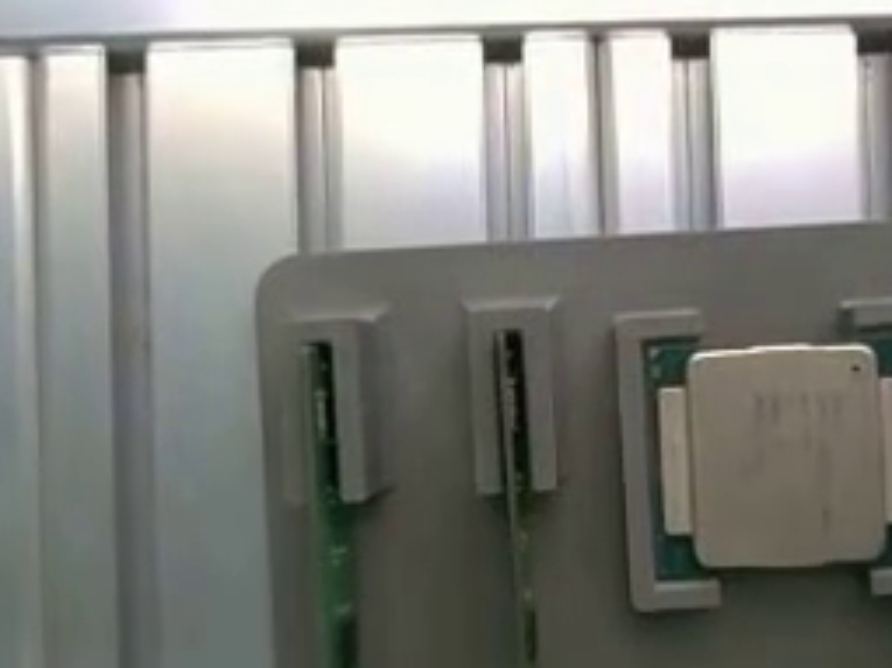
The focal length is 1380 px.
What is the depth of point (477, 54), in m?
0.29
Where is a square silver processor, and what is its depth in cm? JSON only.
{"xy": [788, 421], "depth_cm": 27.0}
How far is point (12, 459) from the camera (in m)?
0.29
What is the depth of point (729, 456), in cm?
26.9
